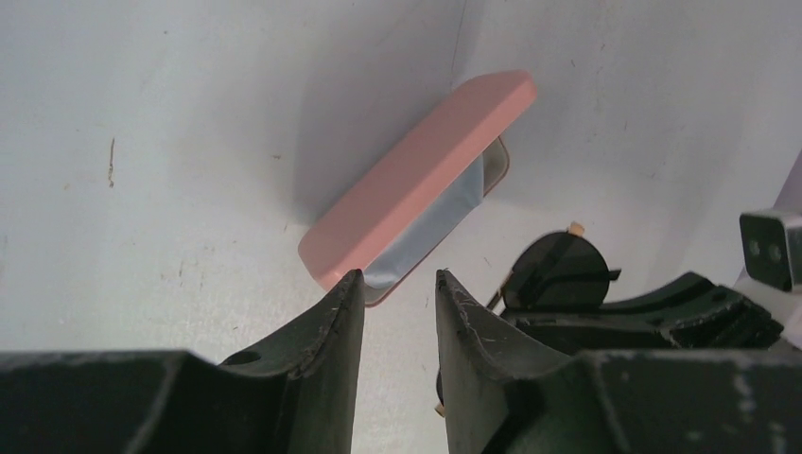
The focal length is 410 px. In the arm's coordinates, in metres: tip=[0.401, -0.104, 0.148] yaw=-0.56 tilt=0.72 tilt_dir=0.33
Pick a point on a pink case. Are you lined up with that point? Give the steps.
Pink case: at (332, 235)
Going straight down, the gripper lands at: (298, 194)
Gap right in the picture: about 0.005 m
Gap up in the picture: about -0.014 m
Picture right, in the arm's axes = (cos(yaw), sin(yaw)) = (cos(-0.56), sin(-0.56)) = (0.847, -0.531)
Picture up, in the arm's axes = (-sin(yaw), cos(yaw)) = (0.531, 0.847)
Move = gap right * picture right + gap up * picture up = 0.005 * (0.847, -0.531) + (-0.014) * (0.531, 0.847) = (-0.003, -0.015) m
Target = tip + move = (0.401, -0.104) + (-0.003, -0.015) = (0.398, -0.119) m
Distance to move = sqrt((-0.003)^2 + (-0.015)^2) = 0.015 m
Lined up (within 0.02 m)? 0.015 < 0.02, so yes
